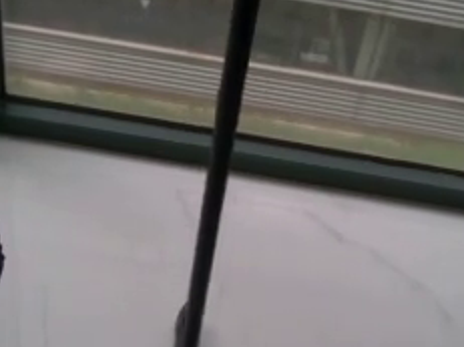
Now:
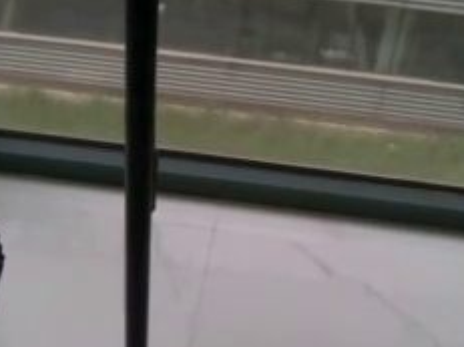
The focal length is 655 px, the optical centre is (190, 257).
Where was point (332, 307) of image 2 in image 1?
[343, 268]
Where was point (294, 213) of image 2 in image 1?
[305, 187]
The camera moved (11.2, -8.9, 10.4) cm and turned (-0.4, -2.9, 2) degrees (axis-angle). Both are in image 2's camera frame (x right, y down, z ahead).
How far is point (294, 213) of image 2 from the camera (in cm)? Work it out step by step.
In image 1: (305, 187)
Lens distortion: small
Without the rotation = (305, 187) rotated by (0.4, 2.9, -2) degrees = (337, 177)
Disparity in x = 337 - 294 = 43 px
Pixels from centre = 337 - 190 = 147 px
Depth = (focal length * move right - pixels from centre * move ahead) / disparity = (655 * 11.2 - 147 * 10.4) / 43 = (7336 - 1528.8) / 43 = 5807.2 / 43 = 135.1 cm
